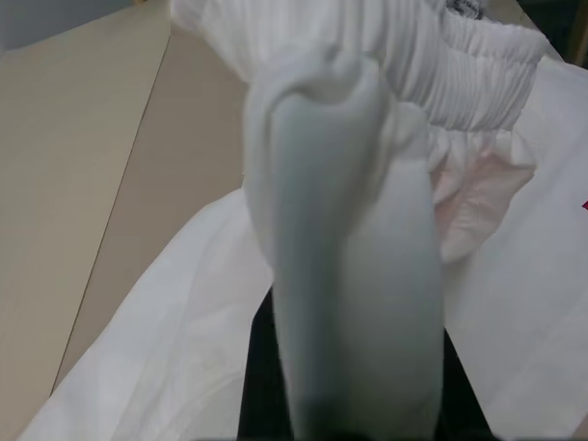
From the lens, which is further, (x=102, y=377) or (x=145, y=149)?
(x=145, y=149)

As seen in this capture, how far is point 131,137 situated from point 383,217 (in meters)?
0.387

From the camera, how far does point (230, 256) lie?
0.218m

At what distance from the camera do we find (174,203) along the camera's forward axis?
12.02 inches

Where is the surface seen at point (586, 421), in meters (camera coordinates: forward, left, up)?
(0.150, -0.117, -0.081)

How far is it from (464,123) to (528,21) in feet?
0.987

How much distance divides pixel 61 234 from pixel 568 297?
0.370 meters

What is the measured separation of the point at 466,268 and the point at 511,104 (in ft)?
0.402

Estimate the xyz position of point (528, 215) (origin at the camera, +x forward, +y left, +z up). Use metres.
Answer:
(0.204, -0.128, 0.003)

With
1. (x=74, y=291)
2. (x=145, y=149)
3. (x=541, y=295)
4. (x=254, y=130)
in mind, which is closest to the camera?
(x=254, y=130)

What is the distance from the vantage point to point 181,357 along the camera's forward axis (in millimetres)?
189

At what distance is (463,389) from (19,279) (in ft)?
1.179

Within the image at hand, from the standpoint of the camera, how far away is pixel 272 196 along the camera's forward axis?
0.055 meters

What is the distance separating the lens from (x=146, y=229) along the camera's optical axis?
0.298 m

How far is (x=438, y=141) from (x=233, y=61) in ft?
0.160

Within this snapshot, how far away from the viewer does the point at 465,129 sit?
9.1 centimetres

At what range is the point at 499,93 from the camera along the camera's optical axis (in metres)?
0.091

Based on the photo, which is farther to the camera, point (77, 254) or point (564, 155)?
point (77, 254)

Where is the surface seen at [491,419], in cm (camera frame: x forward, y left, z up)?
(16.0, -8.4, -8.6)

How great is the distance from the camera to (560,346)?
0.167 meters

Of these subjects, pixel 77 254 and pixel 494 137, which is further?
pixel 77 254

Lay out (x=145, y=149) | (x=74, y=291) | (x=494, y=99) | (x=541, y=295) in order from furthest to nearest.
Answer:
(x=145, y=149)
(x=74, y=291)
(x=541, y=295)
(x=494, y=99)

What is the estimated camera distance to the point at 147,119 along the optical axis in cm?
40.1
